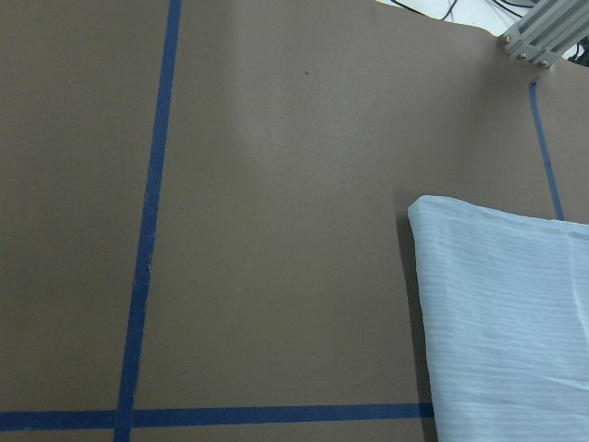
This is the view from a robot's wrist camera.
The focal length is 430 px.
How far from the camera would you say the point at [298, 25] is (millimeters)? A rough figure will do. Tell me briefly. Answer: About 406 millimetres from the camera.
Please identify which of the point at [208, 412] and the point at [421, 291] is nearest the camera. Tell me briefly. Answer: the point at [208, 412]
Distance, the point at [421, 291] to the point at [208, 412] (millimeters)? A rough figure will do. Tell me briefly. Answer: It comes to 188 millimetres.
